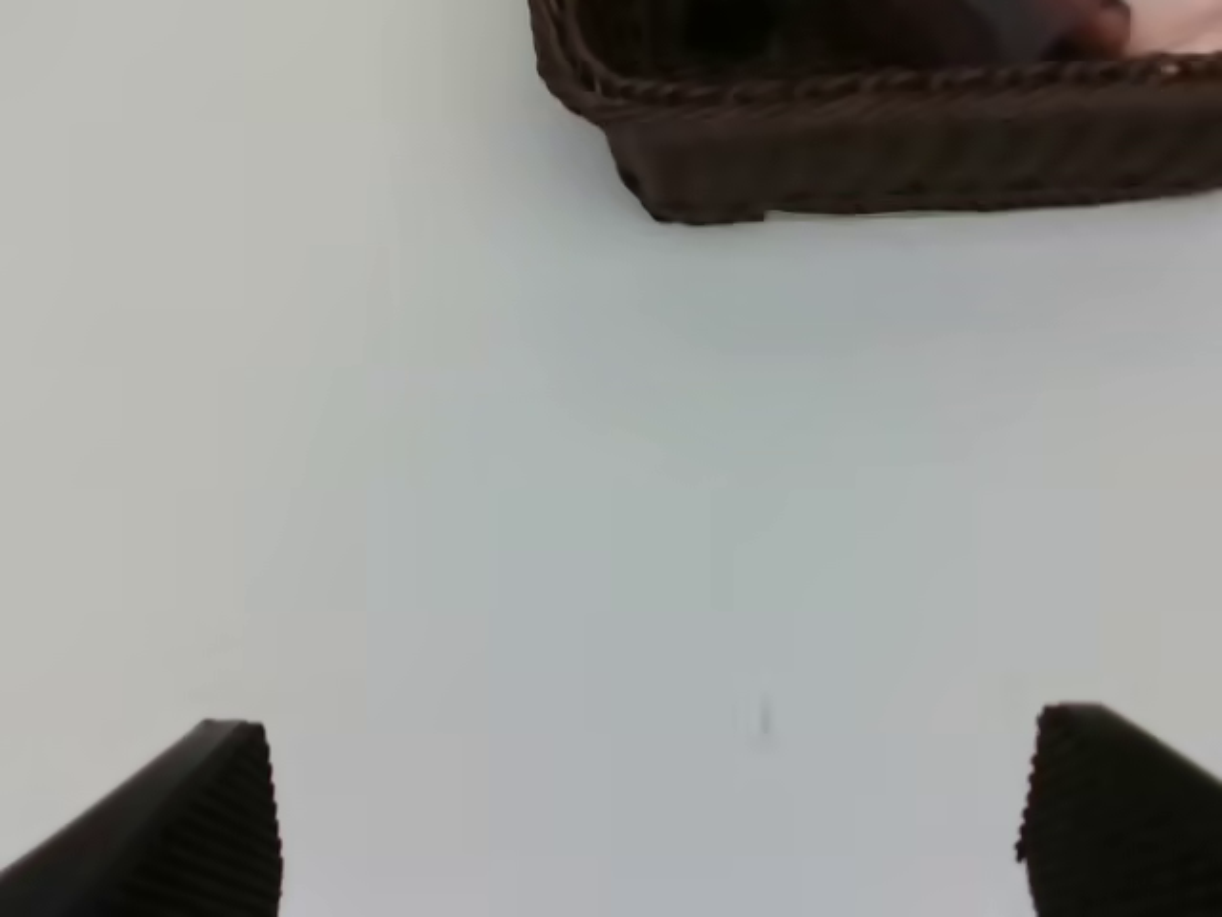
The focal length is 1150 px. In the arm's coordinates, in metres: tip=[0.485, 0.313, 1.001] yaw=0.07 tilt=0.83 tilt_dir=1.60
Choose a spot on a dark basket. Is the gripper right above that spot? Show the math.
Dark basket: at (728, 134)
Where the gripper would land: (589, 905)
Error right in the image ≈ 0.035 m
Error up in the image ≈ 0.202 m
Image right, in the arm's axes = (cos(yaw), sin(yaw)) = (cos(0.07), sin(0.07)) = (0.998, 0.070)
Image up, in the arm's axes = (-sin(yaw), cos(yaw)) = (-0.070, 0.998)
Move = error right × image right + error up × image up = 0.035 × (0.998, 0.070) + 0.202 × (-0.070, 0.998) = (0.021, 0.204) m
New position = tip + move = (0.485, 0.313) + (0.021, 0.204) = (0.506, 0.517) m
Distance to move = √(0.021² + 0.204²) = 0.205 m
Lined up (within 0.02 m)? 0.205 ≥ 0.02, so no
